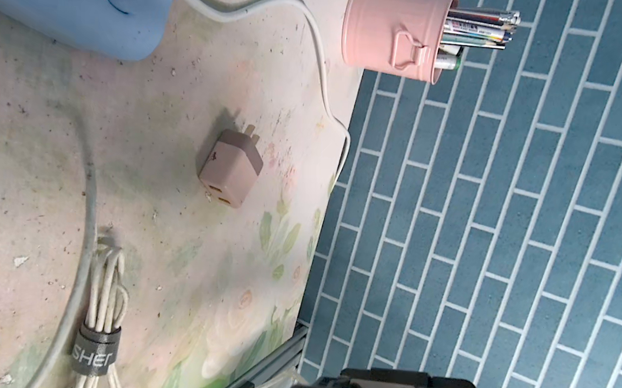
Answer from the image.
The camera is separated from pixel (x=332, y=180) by 24.4 inches.
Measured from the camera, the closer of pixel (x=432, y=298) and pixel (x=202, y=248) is pixel (x=202, y=248).
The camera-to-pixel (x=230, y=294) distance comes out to 16.1 inches.
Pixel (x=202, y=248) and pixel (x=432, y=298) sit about 17.2 inches from each other.
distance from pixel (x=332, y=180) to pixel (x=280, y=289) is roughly 7.0 inches
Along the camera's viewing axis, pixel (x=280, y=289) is 21.3 inches out.
